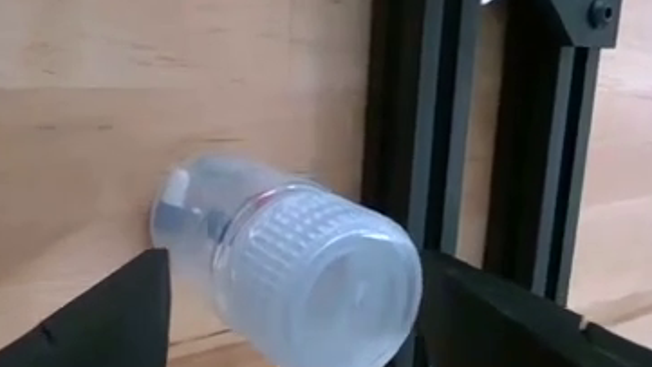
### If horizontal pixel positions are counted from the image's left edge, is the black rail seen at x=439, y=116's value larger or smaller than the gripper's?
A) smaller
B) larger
B

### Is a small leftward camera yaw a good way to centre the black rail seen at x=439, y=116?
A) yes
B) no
B

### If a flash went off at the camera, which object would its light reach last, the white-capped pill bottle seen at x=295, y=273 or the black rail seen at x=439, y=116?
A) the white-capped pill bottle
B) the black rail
B

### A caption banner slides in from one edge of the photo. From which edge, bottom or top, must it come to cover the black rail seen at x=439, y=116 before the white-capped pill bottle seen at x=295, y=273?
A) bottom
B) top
B

